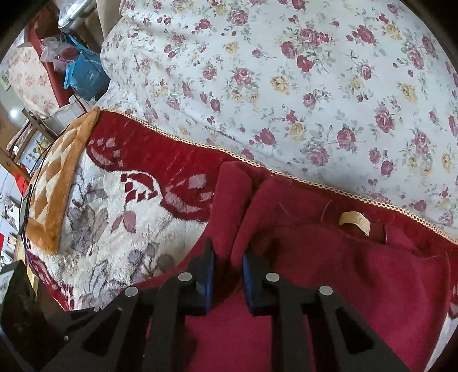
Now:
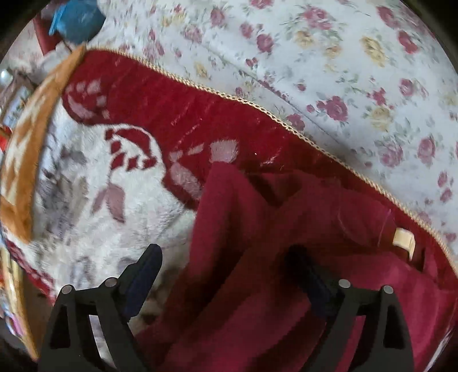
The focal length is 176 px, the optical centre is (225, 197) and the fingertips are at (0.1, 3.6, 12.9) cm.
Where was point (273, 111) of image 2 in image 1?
[232, 150]
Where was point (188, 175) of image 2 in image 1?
[175, 197]
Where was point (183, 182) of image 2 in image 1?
[172, 201]
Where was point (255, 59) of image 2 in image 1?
[212, 117]
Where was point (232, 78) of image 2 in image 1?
[202, 132]
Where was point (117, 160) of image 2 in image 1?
[130, 195]
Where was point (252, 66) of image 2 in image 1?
[211, 122]
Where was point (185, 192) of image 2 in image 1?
[173, 207]
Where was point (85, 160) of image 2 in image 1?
[106, 196]
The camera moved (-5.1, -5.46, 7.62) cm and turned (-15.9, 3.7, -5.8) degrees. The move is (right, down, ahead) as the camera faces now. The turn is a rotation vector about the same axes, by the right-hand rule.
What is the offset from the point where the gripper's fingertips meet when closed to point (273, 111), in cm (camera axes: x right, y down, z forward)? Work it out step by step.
In image 1: (232, 150)
Lens distortion: too large to triangulate
Depth ≈ 18.1 cm
Right of the camera ≈ 5.5 cm
Down from the camera ≈ -9.8 cm
Offset = (right, down, depth) − fingertips = (5.5, -9.8, 18.1) − (0.1, 3.6, 12.9) = (5.4, -13.4, 5.2) cm
Would closing now pinch that exact spot? no
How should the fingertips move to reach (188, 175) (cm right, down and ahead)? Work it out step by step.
In image 1: (175, 197)
Lens distortion: small
With the camera's turn undone = (175, 197) rotated by (15.9, -3.7, 5.8) degrees = (163, 140)
Shift in y = 140 − 175 = -35 px
Pixels from centre = 140 − 197 = -57 px
Depth = (focal length × move down − pixels from centre × move ahead) / shift = (176 × (-5.46) − (-57) × 7.62) / (-35) = (-960.96 − (-434.34)) / (-35) = -526.62 / (-35) = 15.0 cm
Right of the camera = (x − centre x) × depth / focal length = (188 − 225) × 15.0 / 176 = -3.2 cm
Down from the camera = (y − centre y) × depth / focal length = (175 − 197) × 15.0 / 176 = -1.9 cm
Offset = (right, down, depth) − fingertips = (-3.2, -1.9, 15.0) − (0.1, 3.6, 12.9) = (-3.3, -5.5, 2.1) cm
Would closing now pinch that exact spot? no
